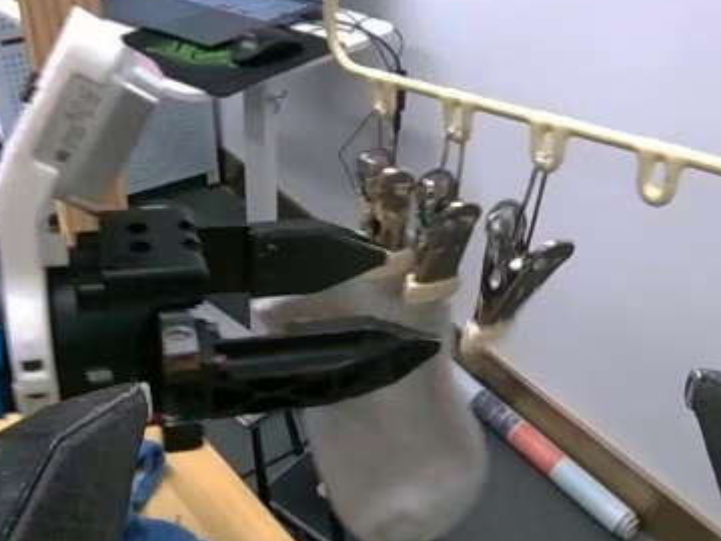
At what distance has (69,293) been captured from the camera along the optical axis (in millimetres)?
209

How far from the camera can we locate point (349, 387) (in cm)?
23.2

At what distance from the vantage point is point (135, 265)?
0.695ft

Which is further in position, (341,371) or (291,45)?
(291,45)

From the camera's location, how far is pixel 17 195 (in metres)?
0.195

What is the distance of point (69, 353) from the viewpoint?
0.209 meters

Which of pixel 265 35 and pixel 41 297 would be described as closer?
pixel 41 297

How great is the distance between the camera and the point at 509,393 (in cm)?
130.3

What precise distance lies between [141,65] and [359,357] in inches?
3.89

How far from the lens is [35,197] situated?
0.195m

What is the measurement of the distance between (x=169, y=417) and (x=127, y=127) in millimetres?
79

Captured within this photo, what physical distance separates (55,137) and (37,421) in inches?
4.81

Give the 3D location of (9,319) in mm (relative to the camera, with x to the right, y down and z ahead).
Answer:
(-92, 13, 202)

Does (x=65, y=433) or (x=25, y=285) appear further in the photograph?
(x=25, y=285)

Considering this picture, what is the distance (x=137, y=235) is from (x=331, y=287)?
0.216ft

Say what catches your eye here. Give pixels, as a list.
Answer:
- light grey sock [395, 445]

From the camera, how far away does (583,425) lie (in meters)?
1.195

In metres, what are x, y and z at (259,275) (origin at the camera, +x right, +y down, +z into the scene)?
(-0.033, 0.002, 0.253)
